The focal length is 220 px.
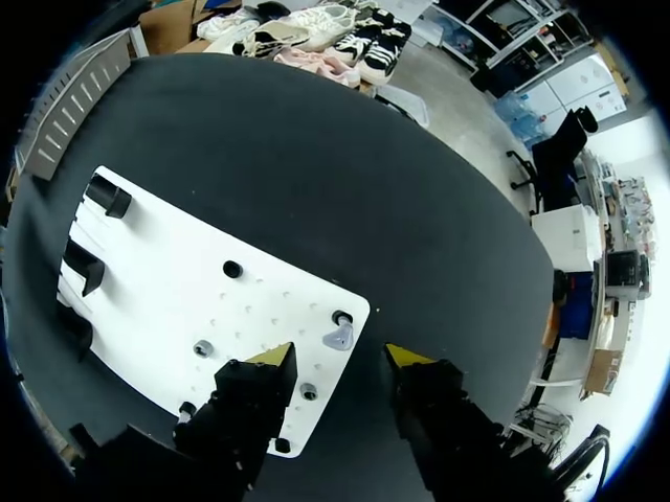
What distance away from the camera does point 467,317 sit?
19.8 centimetres

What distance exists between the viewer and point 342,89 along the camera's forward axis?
0.597 ft

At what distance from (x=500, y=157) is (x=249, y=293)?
7.279ft

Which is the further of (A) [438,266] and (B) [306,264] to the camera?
(A) [438,266]

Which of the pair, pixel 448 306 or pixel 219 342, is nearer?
pixel 219 342

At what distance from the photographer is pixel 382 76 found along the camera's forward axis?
0.455 meters

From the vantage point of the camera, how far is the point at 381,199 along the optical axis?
18.0 cm

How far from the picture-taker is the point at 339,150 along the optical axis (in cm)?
17.4

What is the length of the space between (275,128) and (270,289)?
136mm

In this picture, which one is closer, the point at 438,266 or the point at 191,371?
the point at 191,371

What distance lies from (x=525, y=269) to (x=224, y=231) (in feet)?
1.213

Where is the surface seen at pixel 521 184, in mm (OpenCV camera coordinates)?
(1621, -695, 1375)

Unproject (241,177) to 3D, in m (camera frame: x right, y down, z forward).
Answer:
(-0.076, -0.066, 0.150)

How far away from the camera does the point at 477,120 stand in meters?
1.408

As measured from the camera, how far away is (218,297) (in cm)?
13.2

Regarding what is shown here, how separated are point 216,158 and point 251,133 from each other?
0.037m

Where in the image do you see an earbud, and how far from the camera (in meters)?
[338,338], 0.122 meters

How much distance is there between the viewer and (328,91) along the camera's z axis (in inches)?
6.97
